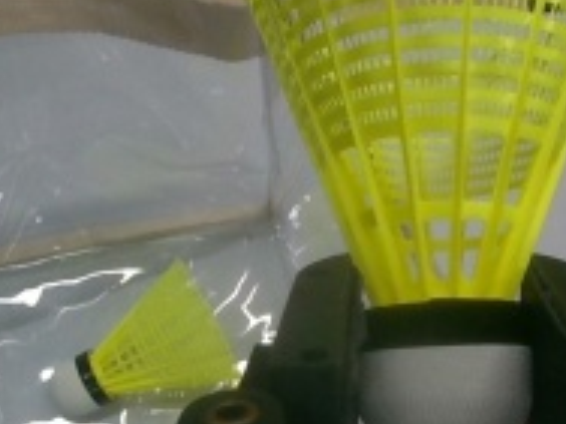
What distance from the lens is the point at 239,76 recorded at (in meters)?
0.27

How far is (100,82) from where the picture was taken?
0.28 m

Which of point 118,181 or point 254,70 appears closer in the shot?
point 254,70

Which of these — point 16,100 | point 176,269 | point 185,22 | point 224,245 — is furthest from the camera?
point 224,245

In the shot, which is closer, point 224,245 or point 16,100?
point 16,100

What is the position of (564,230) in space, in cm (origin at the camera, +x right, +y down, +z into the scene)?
(19.2, 1.2, 42.6)

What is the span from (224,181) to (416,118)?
0.29 meters

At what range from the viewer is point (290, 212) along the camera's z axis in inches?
15.30

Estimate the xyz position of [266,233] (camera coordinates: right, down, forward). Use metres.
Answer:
(-0.008, 0.013, 0.380)

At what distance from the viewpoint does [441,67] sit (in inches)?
2.91

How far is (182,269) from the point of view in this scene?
32.8 cm

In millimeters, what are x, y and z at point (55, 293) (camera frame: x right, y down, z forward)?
(-112, 41, 343)

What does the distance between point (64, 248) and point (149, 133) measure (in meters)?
0.08

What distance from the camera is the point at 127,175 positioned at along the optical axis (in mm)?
342

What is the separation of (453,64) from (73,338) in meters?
0.30

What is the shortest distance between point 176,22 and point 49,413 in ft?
0.63

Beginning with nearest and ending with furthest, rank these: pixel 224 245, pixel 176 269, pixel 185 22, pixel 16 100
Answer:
pixel 185 22, pixel 16 100, pixel 176 269, pixel 224 245

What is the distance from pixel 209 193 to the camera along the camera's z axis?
14.52 inches

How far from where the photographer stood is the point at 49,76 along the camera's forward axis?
0.918 feet

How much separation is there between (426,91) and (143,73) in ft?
0.72

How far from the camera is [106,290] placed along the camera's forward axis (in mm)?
349

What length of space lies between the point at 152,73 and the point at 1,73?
0.180 feet

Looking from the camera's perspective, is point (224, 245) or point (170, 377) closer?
point (170, 377)
